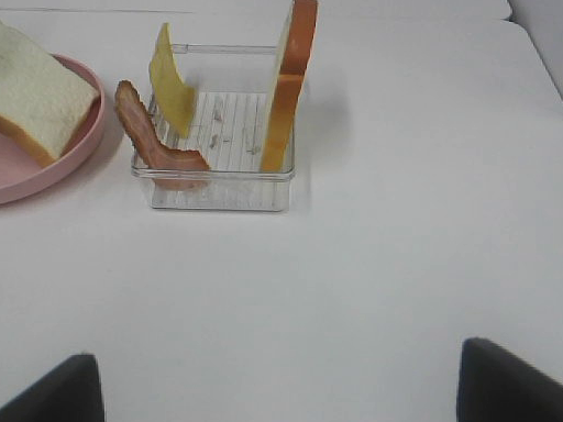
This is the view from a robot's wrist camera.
Q: How far laterally do the gripper fingers have to travel to be aligned with the bacon? In millimetres, please.
A: 83 millimetres left
Q: Given the gripper's current pointing direction, how far ahead of the fingertips is the bacon? In millimetres, please.
A: roughly 355 millimetres
